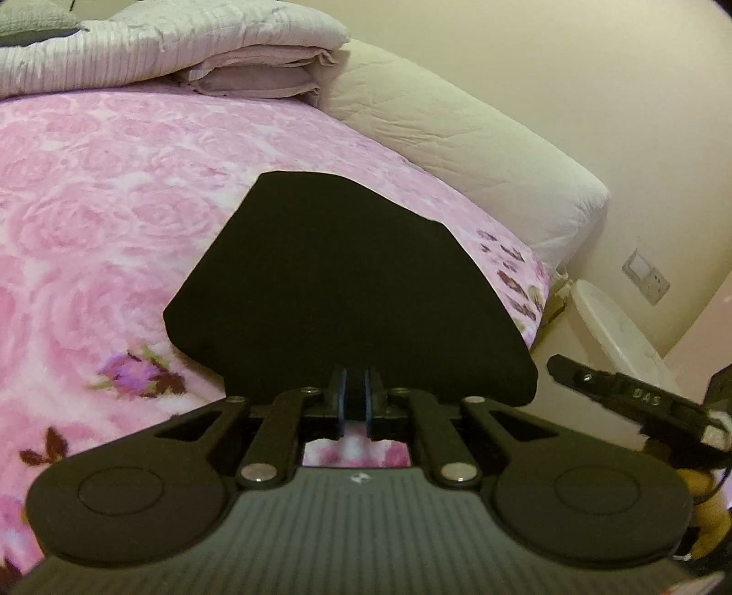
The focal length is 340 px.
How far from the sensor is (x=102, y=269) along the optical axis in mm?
189

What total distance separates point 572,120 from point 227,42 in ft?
3.142

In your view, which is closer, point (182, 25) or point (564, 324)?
point (182, 25)

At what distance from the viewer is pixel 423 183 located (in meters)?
0.695

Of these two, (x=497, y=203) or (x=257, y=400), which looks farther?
(x=497, y=203)

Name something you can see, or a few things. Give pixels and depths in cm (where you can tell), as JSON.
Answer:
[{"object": "cream padded headboard", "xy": [458, 128], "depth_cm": 75.8}, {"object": "pink rose-print blanket", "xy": [115, 192], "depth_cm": 26.0}, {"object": "white wall socket", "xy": [646, 276], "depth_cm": 77.7}, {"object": "folded black garment", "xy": [339, 293]}]

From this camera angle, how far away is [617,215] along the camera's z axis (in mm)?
806

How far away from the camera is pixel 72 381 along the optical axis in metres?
0.126

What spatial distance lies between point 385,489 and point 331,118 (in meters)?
0.951

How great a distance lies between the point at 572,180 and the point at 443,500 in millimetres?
916

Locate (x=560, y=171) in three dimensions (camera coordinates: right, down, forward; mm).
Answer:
(507, -315, 729)

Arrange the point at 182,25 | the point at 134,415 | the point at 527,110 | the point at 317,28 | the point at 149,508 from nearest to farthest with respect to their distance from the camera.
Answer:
the point at 149,508 → the point at 134,415 → the point at 182,25 → the point at 317,28 → the point at 527,110

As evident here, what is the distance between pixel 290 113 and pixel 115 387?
0.766 m

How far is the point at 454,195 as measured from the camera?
753mm

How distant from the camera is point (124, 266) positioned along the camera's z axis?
0.201 m

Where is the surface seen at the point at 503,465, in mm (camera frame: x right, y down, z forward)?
(30, 37, 63)

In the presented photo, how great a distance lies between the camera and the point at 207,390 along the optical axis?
16.7cm

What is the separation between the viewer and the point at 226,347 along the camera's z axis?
0.580 feet
